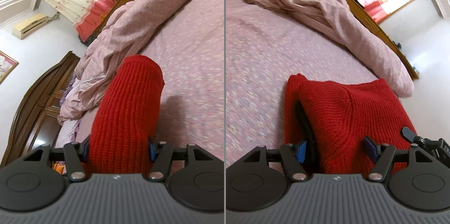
1. camera to the dark wooden headboard at [39, 108] distance pls
Use a full sentence.
The camera depth at the dark wooden headboard at [39, 108] is 1417 millimeters.
2. camera to pixel [86, 49] distance pls
Use a full sentence.
The camera depth at pixel [86, 49] is 2335 millimeters.
3. camera to pixel [177, 136] distance pls
Use a full sentence.
The camera depth at pixel [177, 136] is 207 millimeters.
4. camera to pixel [208, 121] distance pls
Use a full sentence.
The camera depth at pixel [208, 121] is 164 millimeters.
5. camera to pixel [179, 126] distance pls
Use a full sentence.
The camera depth at pixel [179, 126] is 216 millimeters.
6. camera to pixel [58, 126] distance pls
Use a full sentence.
The camera depth at pixel [58, 126] is 1344 millimeters.
7. distance camera pixel [208, 36]
Use a full sentence.
From the viewpoint of this photo, pixel [208, 36] is 218 millimeters away.
8. Estimate how far from the lens pixel [12, 133] is. Use a full sentence.
The depth of pixel [12, 133] is 1129 millimeters.
